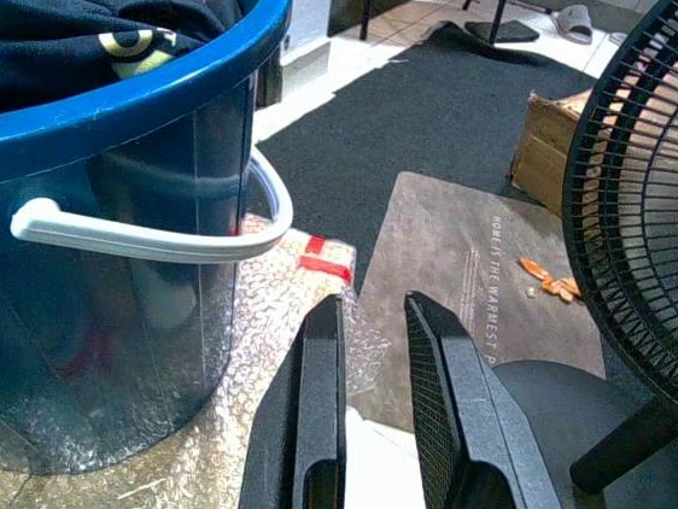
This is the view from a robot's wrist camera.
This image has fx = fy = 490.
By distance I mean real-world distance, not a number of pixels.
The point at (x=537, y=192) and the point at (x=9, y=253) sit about 0.97 meters from each other.
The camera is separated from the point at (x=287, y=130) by 1.05 meters.
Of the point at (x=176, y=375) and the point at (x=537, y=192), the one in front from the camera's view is the point at (x=176, y=375).
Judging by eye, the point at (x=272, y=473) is 0.07 meters from the camera.
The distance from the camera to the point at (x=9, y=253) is 0.15 meters.
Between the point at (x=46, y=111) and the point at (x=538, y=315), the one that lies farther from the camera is the point at (x=538, y=315).
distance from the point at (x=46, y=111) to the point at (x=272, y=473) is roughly 0.11 meters
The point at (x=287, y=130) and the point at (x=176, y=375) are 0.82 meters apart.
